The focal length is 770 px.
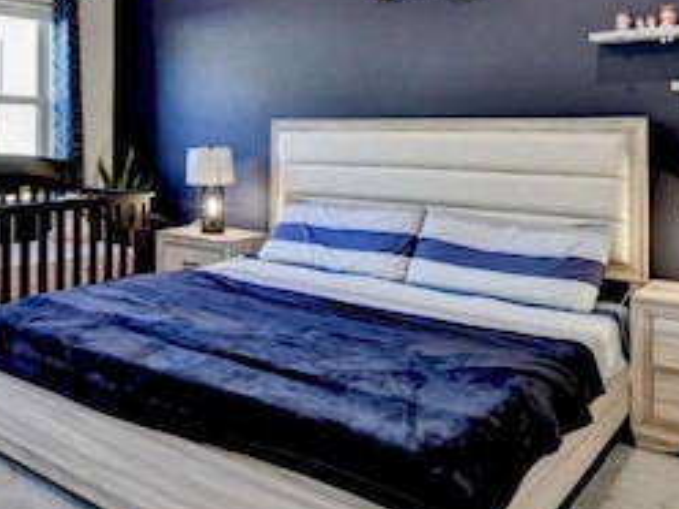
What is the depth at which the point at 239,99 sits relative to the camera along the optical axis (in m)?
5.03

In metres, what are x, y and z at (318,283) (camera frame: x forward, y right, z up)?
(3.57, -0.11, -0.11)

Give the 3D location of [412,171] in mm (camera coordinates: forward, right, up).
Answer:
(4144, 365, 460)

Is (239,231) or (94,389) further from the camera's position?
(239,231)

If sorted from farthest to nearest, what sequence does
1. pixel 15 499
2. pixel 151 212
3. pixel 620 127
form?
pixel 151 212, pixel 620 127, pixel 15 499

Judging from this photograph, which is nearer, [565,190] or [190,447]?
[190,447]

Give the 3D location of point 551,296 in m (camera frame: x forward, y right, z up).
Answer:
(3.32, 0.83, -0.14)

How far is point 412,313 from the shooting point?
322 cm

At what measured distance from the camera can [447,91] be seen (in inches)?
166

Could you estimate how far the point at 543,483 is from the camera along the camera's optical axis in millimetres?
2589

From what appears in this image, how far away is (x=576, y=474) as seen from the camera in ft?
9.67

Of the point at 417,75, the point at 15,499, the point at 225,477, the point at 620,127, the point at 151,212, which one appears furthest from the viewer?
the point at 151,212

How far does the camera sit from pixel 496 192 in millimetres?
3912

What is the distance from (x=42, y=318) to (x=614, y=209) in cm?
251

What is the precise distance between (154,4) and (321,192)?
2.16 meters

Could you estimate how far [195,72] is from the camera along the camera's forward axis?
5.22m

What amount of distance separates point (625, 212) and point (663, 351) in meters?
0.64

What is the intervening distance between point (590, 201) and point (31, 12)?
373 centimetres

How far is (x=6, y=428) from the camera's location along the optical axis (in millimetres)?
2916

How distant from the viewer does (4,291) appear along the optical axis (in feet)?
13.3

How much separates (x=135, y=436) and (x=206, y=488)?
321 mm

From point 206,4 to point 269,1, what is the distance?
566 millimetres

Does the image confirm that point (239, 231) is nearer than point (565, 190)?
No
